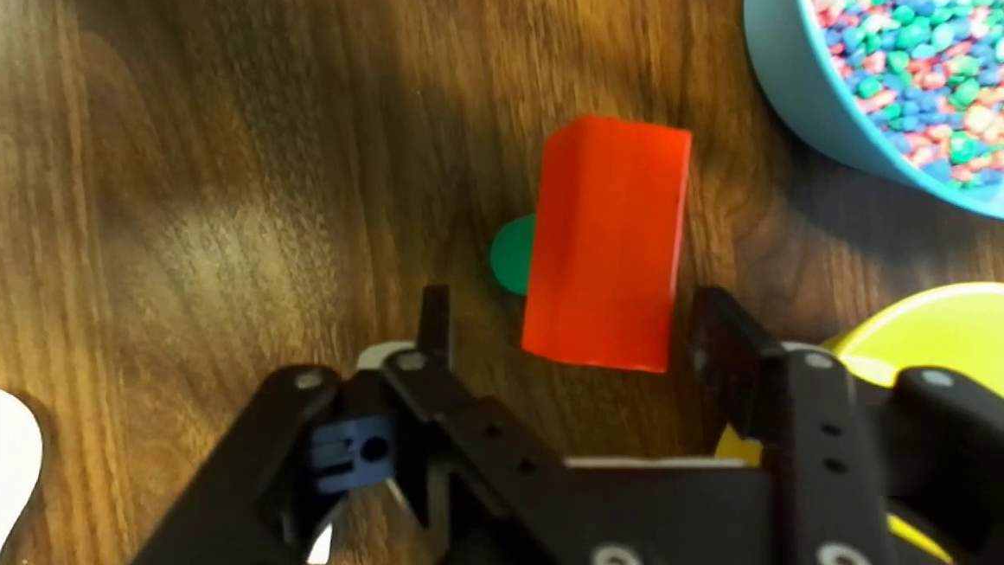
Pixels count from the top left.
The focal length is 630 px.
| longest side of the orange block at <606, 244> | 6.0 centimetres |
| camera-to-orange block at <606, 244> distance | 15.2 centimetres |
| the orange block at <606, 244> measured width | 3.9 centimetres |
